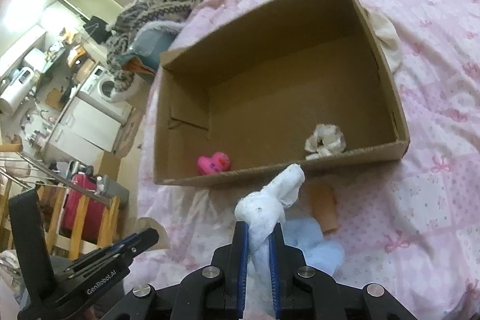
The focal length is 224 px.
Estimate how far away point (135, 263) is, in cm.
33.3
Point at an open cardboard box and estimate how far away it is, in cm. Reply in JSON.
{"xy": [297, 85], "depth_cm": 28.1}
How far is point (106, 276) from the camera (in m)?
0.128
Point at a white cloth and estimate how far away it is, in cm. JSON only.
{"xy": [270, 200], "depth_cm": 13.0}
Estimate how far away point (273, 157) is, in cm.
28.6
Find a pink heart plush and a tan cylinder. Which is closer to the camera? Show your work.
Pink heart plush: pixel (214, 162), depth ≈ 30.7 cm
Tan cylinder: pixel (324, 207), depth ≈ 22.2 cm
Comparison: 22.2 < 30.7
Answer: tan cylinder
